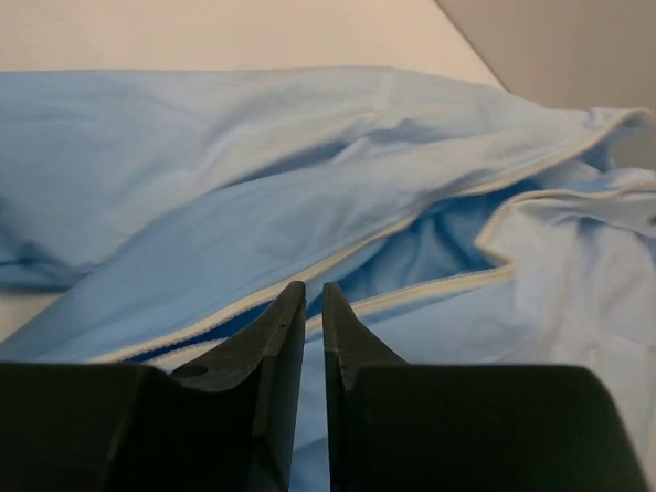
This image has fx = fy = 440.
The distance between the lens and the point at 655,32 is 16.6 inches.
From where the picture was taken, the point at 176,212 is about 11.6 inches away.
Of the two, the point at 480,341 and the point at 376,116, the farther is the point at 376,116.
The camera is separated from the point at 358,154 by 14.6 inches.
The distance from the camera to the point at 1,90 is 13.1 inches.
